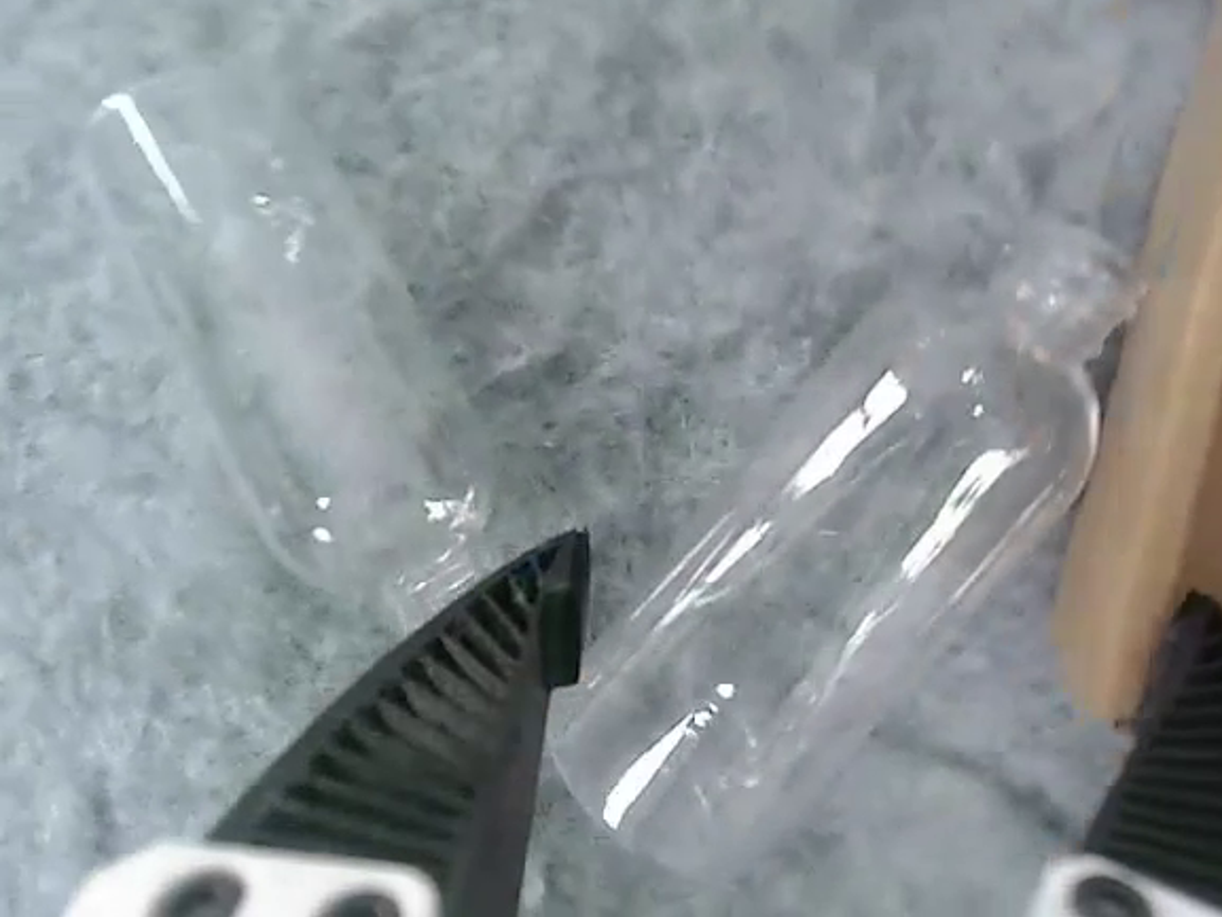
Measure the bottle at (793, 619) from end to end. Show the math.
True size ≈ 13.6 cm
Opposite edges: (616, 836), (1104, 242)
Apparent size = √((1104 - 616)² + (836 - 242)²) = 769 px
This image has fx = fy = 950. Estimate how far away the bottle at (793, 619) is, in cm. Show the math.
Distance = focal length × true size / apparent size = 950 × 13.6 / 769 = 16.8 cm
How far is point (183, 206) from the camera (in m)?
0.215
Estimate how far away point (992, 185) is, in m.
0.170
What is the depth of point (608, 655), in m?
0.178
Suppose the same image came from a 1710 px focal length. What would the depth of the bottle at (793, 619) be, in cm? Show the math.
Distance = focal length × true size / apparent size = 1710 × 13.6 / 769 = 30.2 cm
